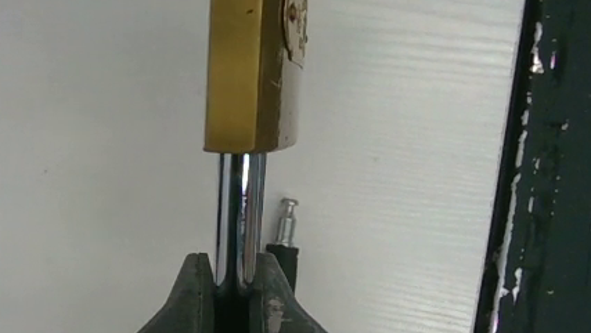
Operator: Guess how far pixel (x=14, y=253) is from the lens. Roughly is fine.
Robot: 30 cm
Operator: the depth at pixel (x=371, y=324)? Roughly is fine.
Robot: 30 cm
Operator: Estimate how far from the lens pixel (x=65, y=225) is. Roughly is fine.
Robot: 30 cm
Operator: how far away is pixel (x=78, y=306) from the camera in this shot
Roughly is fine.
Robot: 30 cm
Operator: What distance is pixel (x=121, y=102) from the camera at? Roughly is fine.
Robot: 30 cm
